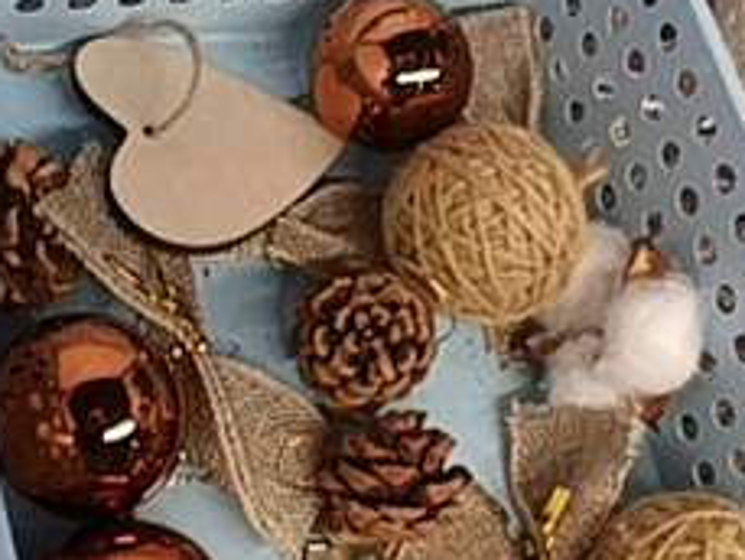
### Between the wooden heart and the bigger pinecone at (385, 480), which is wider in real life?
The wooden heart

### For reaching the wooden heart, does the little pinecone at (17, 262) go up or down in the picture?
Up

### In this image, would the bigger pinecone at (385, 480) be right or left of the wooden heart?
Right

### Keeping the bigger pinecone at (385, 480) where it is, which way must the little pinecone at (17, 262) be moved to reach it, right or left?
Right

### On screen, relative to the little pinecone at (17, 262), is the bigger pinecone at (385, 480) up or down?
Down

